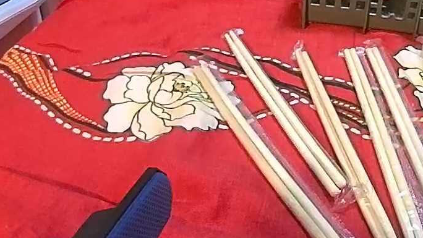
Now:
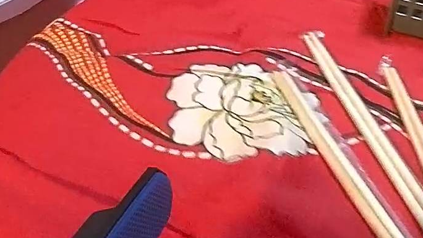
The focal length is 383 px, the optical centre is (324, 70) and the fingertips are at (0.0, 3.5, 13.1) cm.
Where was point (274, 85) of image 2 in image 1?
[194, 77]
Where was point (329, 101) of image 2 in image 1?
[243, 85]
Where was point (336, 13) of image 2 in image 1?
[257, 13]
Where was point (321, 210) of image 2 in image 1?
[226, 172]
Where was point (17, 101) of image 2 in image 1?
out of view
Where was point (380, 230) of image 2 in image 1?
[280, 187]
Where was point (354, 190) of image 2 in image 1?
[258, 155]
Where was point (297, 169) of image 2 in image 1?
[207, 141]
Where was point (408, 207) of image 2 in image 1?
[309, 166]
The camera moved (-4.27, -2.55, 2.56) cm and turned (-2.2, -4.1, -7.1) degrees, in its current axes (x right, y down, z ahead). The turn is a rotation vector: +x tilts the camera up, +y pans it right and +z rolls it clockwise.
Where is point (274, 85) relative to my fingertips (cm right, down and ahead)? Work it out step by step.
Match in image 1: (194, 77)
Lens distortion: too large to triangulate
Estimated depth ≈ 25.1 cm
Right of the camera = (x - centre x) * depth / focal length = (274 - 324) * 25.1 / 383 = -3.3 cm
Down from the camera = (y - centre y) * depth / focal length = (85 - 70) * 25.1 / 383 = 1.0 cm
Offset = (right, down, depth) - fingertips = (-3.3, 1.0, 25.1) - (0.0, 3.5, 13.1) = (-3.3, -2.5, 12.0) cm
If I closed now, would that point be between the fingertips? no
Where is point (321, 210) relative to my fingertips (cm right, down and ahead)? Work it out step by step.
Match in image 1: (226, 172)
Lens distortion: too large to triangulate
Estimated depth ≈ 17.4 cm
Right of the camera ≈ -0.1 cm
Down from the camera ≈ 6.7 cm
Offset = (right, down, depth) - fingertips = (-0.1, 6.7, 17.4) - (0.0, 3.5, 13.1) = (-0.1, 3.2, 4.3) cm
If I closed now, would that point be between the fingertips? no
